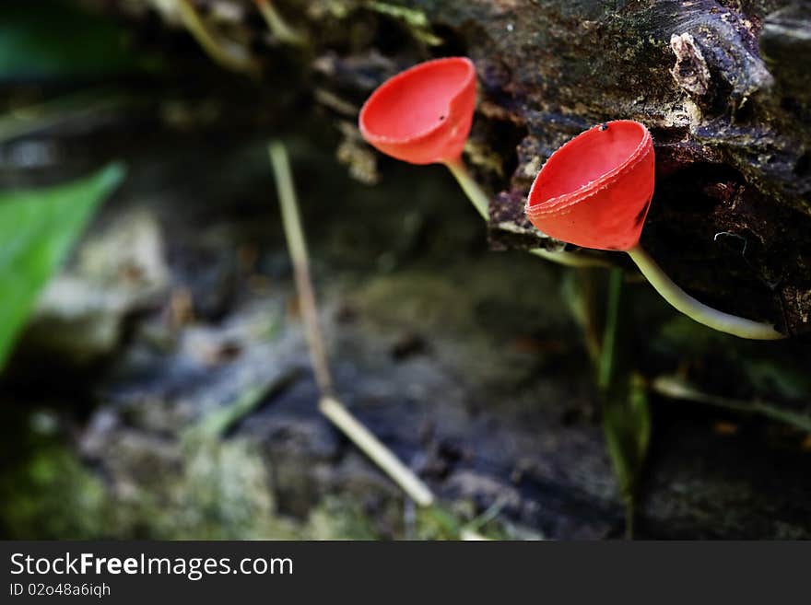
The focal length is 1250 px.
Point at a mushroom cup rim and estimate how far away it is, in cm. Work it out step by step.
Location: (592, 184)
Endpoints: (527, 214), (650, 132)
Span in pixels = √((650 − 527)² + (214 − 132)²) = 148 px
Actual span ≈ 2.3 cm
Depth = focal length × actual span ÷ span in pixels = 1250 × 2.3 ÷ 148 = 19.4 cm
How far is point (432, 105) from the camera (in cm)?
24.4
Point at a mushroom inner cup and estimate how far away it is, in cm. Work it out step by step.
Location: (588, 159)
Endpoints: (534, 196), (642, 127)
Span in pixels = √((642 − 534)² + (196 − 127)²) = 128 px
Actual span ≈ 2.3 cm
Depth = focal length × actual span ÷ span in pixels = 1250 × 2.3 ÷ 128 = 22.5 cm
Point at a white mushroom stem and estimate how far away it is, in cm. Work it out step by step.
Location: (699, 307)
Endpoints: (628, 253), (781, 338)
Span in pixels = √((781 − 628)² + (338 − 253)²) = 175 px
Actual span ≈ 3.1 cm
Depth = focal length × actual span ÷ span in pixels = 1250 × 3.1 ÷ 175 = 22.1 cm
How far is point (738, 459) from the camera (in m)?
0.267
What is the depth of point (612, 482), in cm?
27.4
